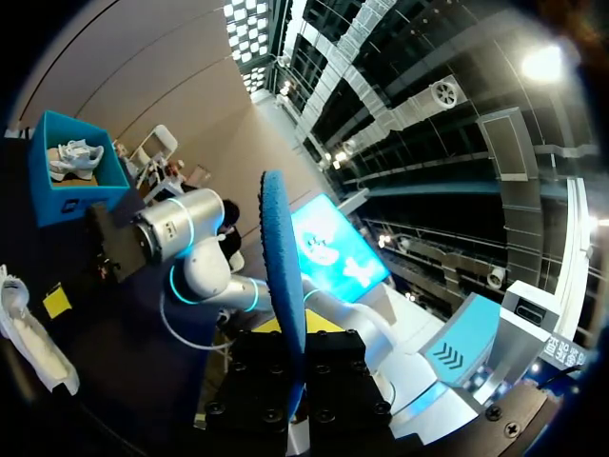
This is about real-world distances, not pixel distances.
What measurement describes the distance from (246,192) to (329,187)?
662.0 cm

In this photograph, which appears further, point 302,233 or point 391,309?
point 391,309

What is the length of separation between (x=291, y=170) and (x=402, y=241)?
6.24m

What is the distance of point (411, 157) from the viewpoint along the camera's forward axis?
4.77 m

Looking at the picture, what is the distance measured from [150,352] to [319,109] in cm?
665.1

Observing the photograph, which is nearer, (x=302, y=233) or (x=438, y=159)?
(x=302, y=233)

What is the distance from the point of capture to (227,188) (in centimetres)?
217.9

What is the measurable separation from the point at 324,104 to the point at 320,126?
157.4 centimetres

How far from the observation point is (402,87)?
3.09 m

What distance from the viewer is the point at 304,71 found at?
484.4cm

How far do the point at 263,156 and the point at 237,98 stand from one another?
0.88 m

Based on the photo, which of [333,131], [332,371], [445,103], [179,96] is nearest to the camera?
[332,371]

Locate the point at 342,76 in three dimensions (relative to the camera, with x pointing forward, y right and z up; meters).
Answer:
(3.674, 0.942, 3.740)

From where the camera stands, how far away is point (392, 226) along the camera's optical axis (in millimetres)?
7129

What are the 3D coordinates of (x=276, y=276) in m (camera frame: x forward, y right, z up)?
(0.070, -0.009, -0.015)

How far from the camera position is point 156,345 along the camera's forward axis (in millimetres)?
404

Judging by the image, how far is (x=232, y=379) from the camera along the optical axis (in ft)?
0.20

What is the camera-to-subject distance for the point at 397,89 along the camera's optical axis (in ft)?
10.62

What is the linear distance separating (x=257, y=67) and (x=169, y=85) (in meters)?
5.72

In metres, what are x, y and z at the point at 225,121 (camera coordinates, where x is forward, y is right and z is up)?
(2.162, -0.981, 1.434)

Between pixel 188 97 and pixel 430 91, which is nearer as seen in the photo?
pixel 188 97

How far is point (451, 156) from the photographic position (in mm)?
3551

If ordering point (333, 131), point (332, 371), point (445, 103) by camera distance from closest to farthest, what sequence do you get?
point (332, 371)
point (445, 103)
point (333, 131)
